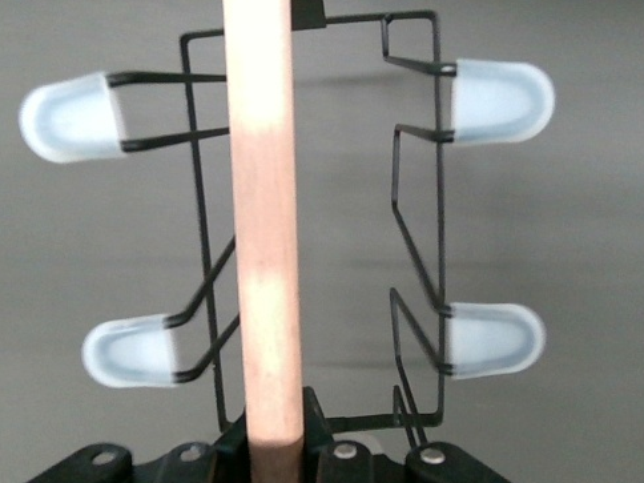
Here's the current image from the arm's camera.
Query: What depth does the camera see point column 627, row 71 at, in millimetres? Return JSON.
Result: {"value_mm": 384}
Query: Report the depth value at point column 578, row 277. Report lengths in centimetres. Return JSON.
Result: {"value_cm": 42.8}
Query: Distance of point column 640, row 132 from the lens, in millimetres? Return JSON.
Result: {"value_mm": 395}
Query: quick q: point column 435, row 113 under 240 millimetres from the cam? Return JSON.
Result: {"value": false}
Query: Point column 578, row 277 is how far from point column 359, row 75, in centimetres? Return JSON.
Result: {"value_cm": 24.5}
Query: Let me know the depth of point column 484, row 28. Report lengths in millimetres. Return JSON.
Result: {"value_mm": 382}
